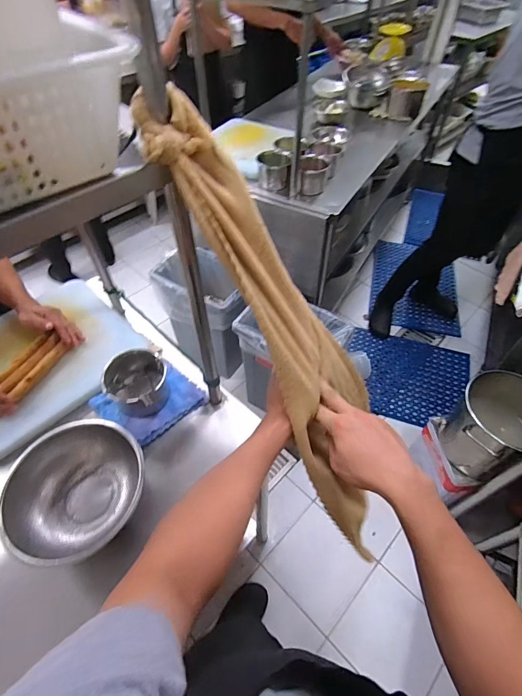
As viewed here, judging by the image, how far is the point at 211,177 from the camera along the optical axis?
0.379 metres

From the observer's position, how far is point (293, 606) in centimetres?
127.5

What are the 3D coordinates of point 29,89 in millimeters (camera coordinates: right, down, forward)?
(-153, -171, 245)

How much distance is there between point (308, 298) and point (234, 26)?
5.801 feet

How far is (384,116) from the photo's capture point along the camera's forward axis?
5.562ft

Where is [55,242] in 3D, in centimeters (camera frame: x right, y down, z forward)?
(-119.5, -61.5, 214.7)

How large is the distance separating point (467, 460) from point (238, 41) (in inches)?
97.20

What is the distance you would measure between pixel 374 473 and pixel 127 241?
2363 millimetres

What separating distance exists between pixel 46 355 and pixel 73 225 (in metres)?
1.709

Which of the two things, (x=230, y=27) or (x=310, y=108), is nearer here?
(x=310, y=108)

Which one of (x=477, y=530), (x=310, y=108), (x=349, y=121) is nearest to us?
(x=477, y=530)

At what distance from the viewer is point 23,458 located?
23.69 inches

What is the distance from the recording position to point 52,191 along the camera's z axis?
0.309m

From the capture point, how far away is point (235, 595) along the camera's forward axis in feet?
4.096

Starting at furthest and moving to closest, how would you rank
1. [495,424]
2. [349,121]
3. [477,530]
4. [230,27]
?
[230,27]
[349,121]
[477,530]
[495,424]

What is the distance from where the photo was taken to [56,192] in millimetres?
312

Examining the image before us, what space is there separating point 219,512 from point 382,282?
2.103 metres

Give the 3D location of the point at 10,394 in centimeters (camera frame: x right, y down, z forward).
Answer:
(-49.2, 9.1, 72.4)

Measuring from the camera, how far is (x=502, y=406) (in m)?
1.237

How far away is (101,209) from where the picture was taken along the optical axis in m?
2.225

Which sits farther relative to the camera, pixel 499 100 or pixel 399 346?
pixel 399 346

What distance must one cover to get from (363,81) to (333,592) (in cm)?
211.3

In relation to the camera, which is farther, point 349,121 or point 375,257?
point 375,257
